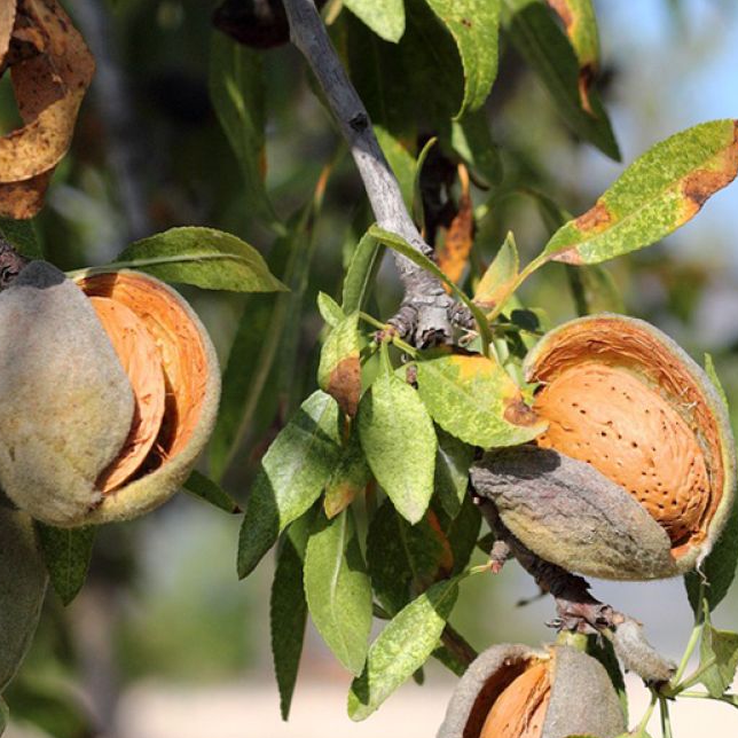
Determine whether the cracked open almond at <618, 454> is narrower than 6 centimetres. yes
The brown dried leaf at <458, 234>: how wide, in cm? approx. 0.5 centimetres
